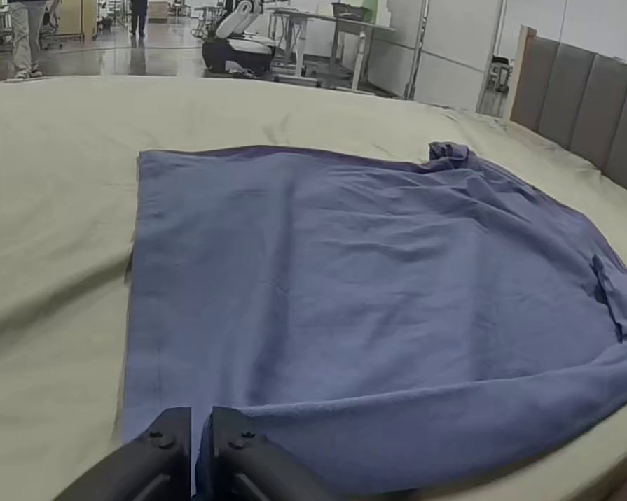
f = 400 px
Q: How far into the scene is the point at (x=38, y=445), counting from the camera? I need it in centimeters. Reply in plain English.
A: That's 14 cm.
Q: Taking the point at (x=431, y=339) as the closer one, how much farther is the point at (x=455, y=192)? I need it in centimeters. Reply in plain English.
A: By about 23 cm.
Q: Given the point at (x=201, y=222) and the point at (x=470, y=114), return the one closer to the camera. Reply in plain English.
A: The nearer one is the point at (x=201, y=222).
Q: Does the point at (x=549, y=338) fall at a range of less than 20 cm from the camera? Answer yes or no.
A: No.
Q: Quick check: how far is the point at (x=470, y=114) from the point at (x=244, y=260)? I need it in centimeters. Reply in plain English.
A: Close to 128 cm.
Q: depth from camera for the point at (x=244, y=260)
I need it in centimeters. Reply in plain English.
A: 30 cm, roughly.
